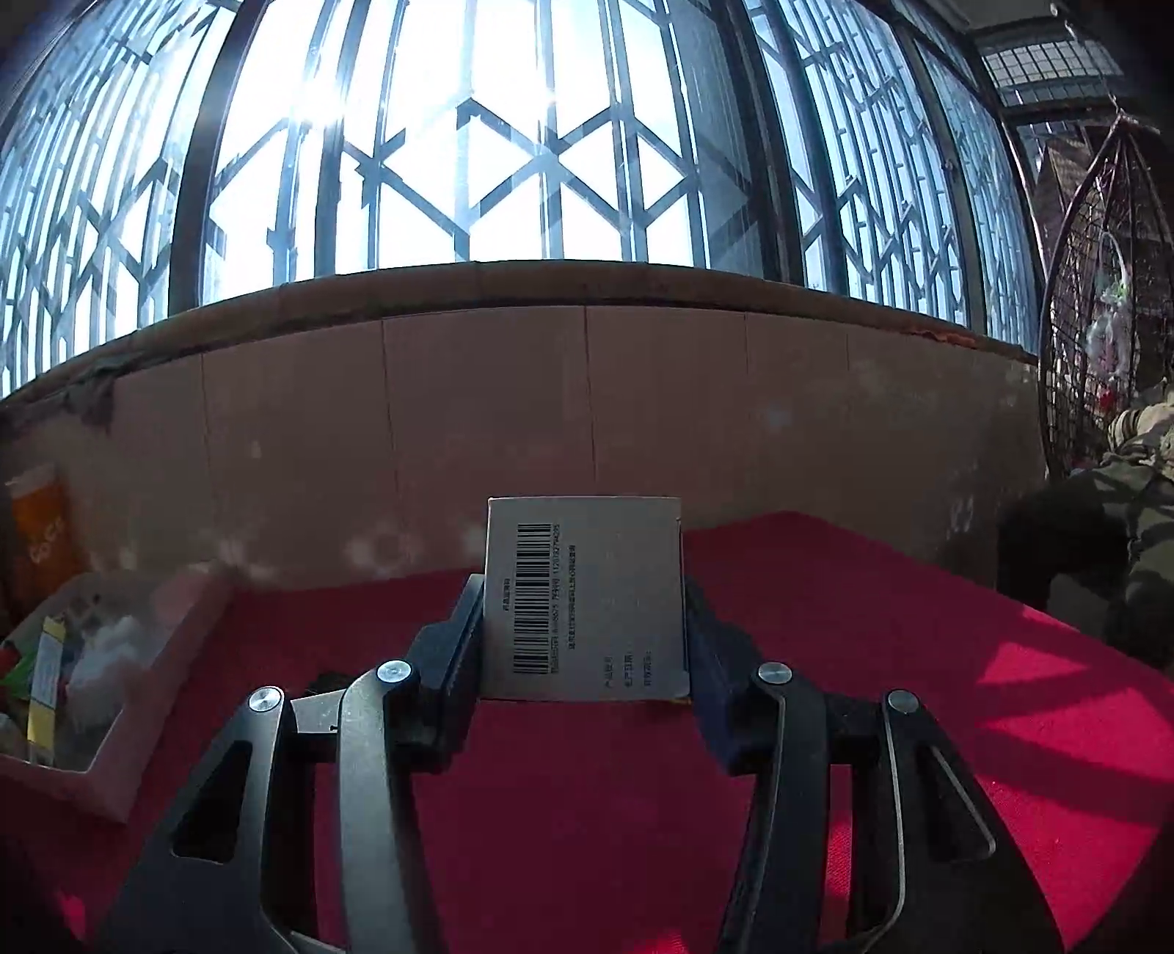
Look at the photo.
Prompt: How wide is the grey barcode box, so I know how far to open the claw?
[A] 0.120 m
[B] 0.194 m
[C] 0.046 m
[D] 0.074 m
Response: [C]

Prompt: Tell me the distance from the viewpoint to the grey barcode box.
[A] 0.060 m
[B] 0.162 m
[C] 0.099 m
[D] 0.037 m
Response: [C]

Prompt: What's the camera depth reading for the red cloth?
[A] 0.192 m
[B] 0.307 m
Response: [B]

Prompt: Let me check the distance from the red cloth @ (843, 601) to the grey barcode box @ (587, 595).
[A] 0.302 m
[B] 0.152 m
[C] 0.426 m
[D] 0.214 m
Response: [A]

